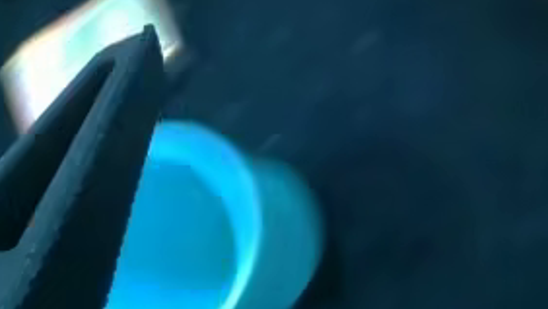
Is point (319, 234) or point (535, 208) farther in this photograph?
point (319, 234)

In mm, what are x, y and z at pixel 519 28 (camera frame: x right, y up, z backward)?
(114, 58, -279)

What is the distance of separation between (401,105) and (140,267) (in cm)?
13.6

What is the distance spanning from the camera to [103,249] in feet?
0.324

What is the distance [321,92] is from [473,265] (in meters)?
0.110

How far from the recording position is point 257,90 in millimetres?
332

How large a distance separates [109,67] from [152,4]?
0.268 m

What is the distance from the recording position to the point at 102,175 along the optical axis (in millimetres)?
96

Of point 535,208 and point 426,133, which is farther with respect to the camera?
point 426,133

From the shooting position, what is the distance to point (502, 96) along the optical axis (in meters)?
0.279

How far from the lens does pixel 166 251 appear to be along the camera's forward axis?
28.0 centimetres

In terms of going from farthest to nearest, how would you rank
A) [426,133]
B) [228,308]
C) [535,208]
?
[426,133], [535,208], [228,308]

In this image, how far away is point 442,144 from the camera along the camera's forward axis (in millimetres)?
288

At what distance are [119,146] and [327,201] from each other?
21.4 centimetres

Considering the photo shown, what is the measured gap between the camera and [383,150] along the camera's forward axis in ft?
0.984

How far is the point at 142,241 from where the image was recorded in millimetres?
274

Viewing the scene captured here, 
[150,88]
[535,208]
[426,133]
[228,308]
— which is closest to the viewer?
[150,88]

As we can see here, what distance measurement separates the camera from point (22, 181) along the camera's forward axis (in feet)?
0.302

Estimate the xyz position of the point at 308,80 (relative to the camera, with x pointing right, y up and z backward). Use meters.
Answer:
(0.018, 0.038, -0.320)

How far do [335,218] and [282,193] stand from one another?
0.144 feet

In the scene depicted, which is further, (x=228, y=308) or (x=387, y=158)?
(x=387, y=158)

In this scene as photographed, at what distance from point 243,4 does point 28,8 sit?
0.153 meters

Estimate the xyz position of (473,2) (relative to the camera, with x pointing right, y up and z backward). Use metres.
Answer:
(0.096, 0.073, -0.290)
